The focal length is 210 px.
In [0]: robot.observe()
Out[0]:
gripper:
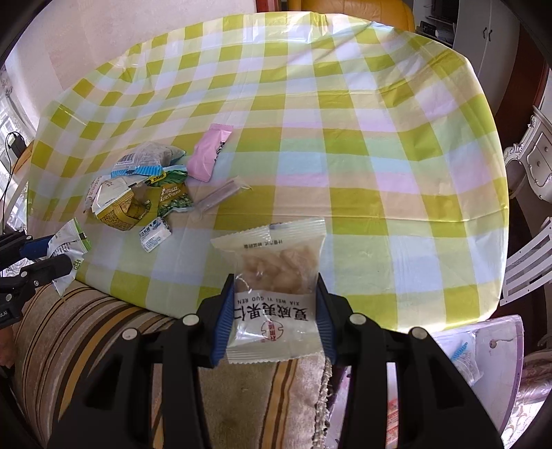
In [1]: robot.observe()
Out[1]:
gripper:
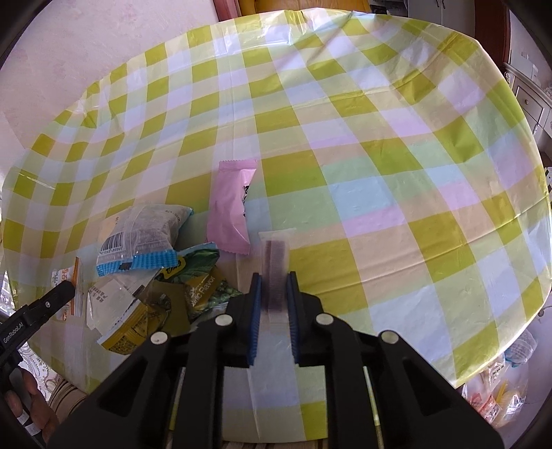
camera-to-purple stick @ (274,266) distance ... 12 centimetres
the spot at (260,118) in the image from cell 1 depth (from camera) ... 27 centimetres
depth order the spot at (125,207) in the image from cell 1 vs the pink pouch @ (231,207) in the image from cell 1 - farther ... the spot at (125,207) in the image from cell 1
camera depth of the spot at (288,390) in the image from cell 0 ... 12 centimetres
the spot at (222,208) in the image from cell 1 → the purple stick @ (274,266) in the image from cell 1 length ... 7 centimetres
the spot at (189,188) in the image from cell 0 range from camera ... 23 centimetres
